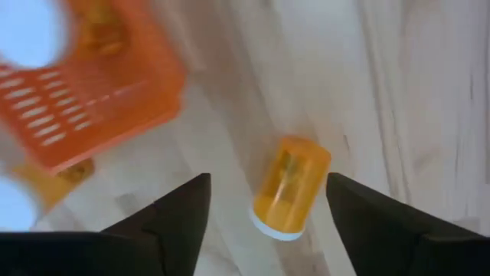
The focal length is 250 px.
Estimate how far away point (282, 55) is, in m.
0.17
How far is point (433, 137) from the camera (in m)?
0.18
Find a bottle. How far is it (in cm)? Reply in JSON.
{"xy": [285, 198], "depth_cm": 16.7}
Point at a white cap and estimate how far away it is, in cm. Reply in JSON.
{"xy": [34, 30], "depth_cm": 11.6}
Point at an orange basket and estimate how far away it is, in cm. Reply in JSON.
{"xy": [79, 104], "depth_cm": 19.5}
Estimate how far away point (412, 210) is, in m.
0.07
